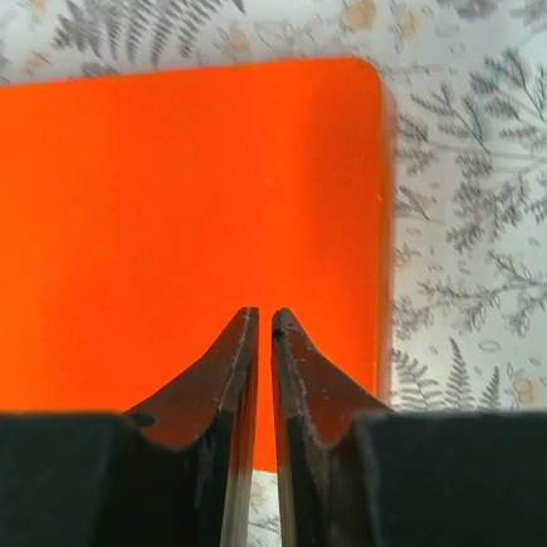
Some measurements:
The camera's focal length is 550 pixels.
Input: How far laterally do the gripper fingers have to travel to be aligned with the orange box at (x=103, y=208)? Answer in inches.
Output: 3.3 to the left
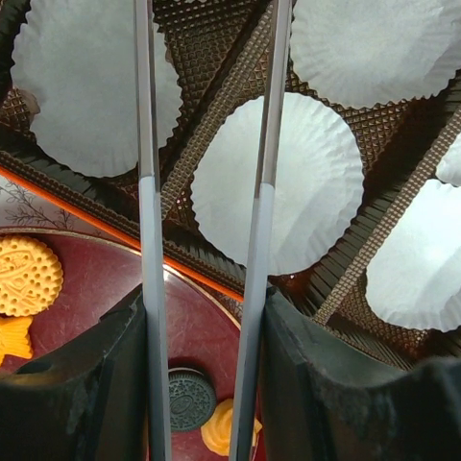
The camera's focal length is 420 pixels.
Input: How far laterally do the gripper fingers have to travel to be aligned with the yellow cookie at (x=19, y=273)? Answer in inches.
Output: 4.2 to the left
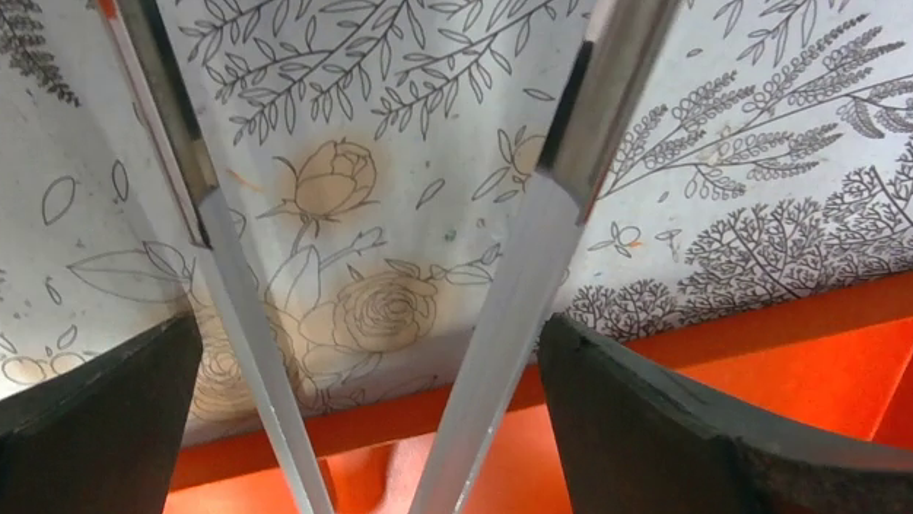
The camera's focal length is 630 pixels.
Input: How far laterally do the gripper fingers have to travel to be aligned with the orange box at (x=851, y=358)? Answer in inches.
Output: 6.0 to the right
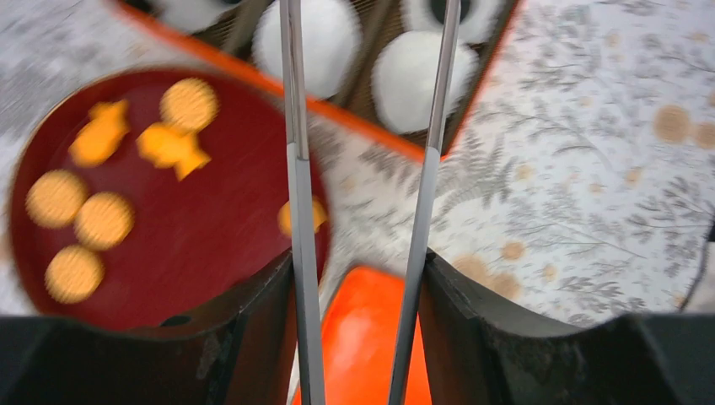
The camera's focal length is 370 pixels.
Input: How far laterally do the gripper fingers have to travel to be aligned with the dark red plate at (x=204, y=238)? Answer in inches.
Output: 6.1 to the left
